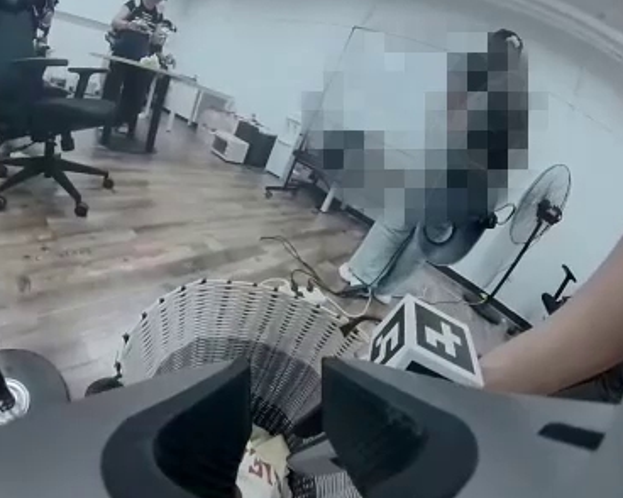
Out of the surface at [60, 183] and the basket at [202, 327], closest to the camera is the basket at [202, 327].
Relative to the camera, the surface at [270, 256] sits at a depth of 136.3 cm.
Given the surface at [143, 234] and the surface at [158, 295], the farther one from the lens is the surface at [143, 234].
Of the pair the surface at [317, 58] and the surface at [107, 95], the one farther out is the surface at [317, 58].
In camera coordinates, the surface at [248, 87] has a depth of 336.4 cm.
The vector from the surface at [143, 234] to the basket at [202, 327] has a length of 84.7 cm.
